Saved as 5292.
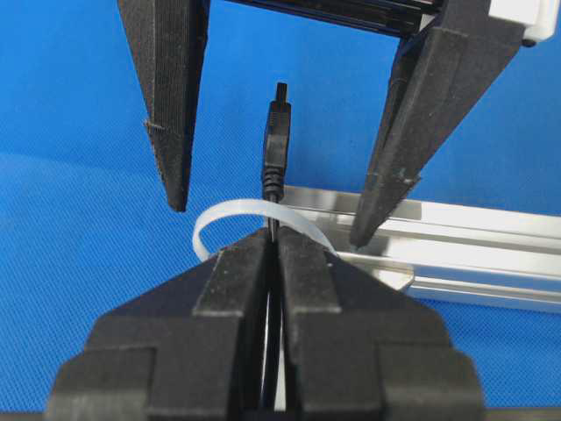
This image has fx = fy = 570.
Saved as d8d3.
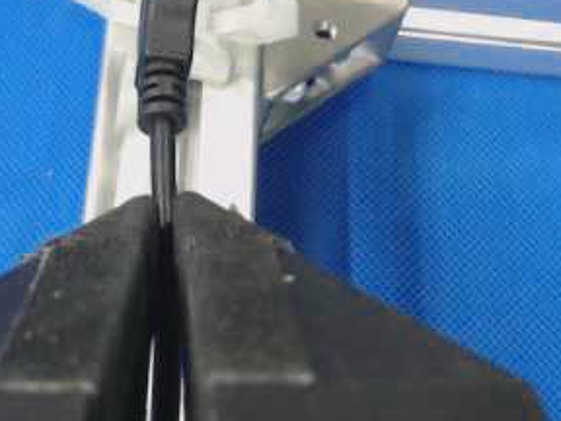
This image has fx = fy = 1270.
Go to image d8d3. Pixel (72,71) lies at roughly 25 cm from the camera.
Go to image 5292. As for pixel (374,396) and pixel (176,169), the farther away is pixel (176,169).
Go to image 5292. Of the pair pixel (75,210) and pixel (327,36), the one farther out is pixel (327,36).
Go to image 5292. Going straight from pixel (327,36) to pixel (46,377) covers 21 cm.
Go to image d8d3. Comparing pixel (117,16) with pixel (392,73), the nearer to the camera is pixel (117,16).
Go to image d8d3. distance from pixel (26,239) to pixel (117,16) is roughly 5 cm
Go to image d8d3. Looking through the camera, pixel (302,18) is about 24 cm away.
